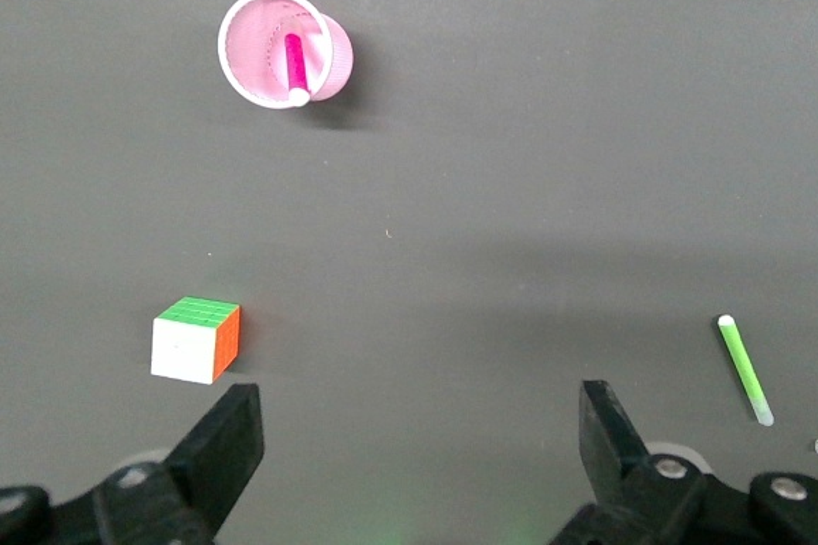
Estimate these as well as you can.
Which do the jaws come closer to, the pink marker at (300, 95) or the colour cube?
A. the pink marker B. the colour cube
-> A
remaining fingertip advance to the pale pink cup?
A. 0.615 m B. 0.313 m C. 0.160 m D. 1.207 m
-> B
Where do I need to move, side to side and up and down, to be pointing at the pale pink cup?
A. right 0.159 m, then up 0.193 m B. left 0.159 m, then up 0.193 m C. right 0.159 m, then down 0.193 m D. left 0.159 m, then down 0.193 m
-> B
